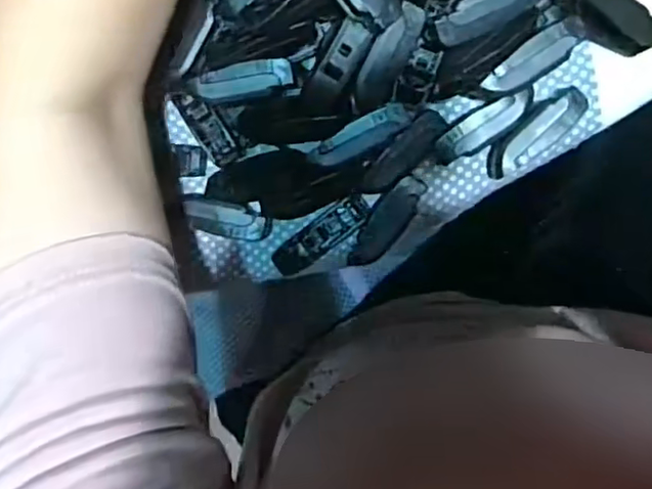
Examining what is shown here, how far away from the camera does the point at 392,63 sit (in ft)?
0.963

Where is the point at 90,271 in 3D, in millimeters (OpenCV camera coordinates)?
(-83, 9, 223)

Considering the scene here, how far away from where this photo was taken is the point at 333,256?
334mm

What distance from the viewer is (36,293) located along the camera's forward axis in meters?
0.214

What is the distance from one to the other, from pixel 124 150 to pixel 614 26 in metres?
0.229

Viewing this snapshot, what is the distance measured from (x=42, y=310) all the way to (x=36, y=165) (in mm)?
55

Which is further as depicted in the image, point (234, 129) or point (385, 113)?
point (234, 129)

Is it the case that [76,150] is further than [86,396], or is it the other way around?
[76,150]

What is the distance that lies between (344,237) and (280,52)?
0.100 m

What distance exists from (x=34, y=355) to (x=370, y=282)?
0.420 m

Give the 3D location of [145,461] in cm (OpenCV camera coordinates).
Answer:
(-6.0, 7.2, 21.6)

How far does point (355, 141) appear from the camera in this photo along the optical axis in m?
0.300

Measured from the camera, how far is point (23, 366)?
0.680ft

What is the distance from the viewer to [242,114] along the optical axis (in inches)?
12.68

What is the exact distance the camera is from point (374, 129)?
0.296 metres

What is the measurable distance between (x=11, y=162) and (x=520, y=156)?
225 millimetres

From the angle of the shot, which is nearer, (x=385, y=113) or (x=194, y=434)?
(x=194, y=434)

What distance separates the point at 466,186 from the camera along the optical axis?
12.90 inches

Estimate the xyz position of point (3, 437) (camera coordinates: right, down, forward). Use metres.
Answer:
(-0.102, 0.061, 0.205)

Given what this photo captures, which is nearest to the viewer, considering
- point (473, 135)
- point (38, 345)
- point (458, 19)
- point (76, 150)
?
point (38, 345)

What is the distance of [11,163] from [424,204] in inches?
7.73

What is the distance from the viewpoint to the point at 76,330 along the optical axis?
0.697 feet

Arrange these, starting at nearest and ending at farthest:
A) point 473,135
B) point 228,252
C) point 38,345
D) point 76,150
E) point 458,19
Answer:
point 38,345 < point 76,150 < point 458,19 < point 473,135 < point 228,252
